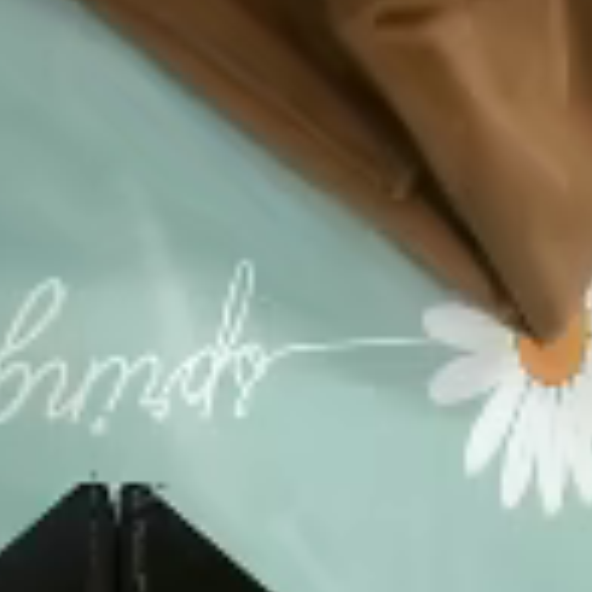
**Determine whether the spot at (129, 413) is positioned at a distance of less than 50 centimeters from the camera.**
yep

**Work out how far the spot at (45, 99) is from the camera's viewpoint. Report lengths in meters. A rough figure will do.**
0.38 meters

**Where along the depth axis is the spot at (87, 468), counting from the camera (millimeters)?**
383 millimeters

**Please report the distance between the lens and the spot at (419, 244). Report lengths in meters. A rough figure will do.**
0.47 meters

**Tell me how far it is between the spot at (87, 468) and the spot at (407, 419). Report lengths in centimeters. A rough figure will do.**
12 centimeters

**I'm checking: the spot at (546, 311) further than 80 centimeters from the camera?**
nope

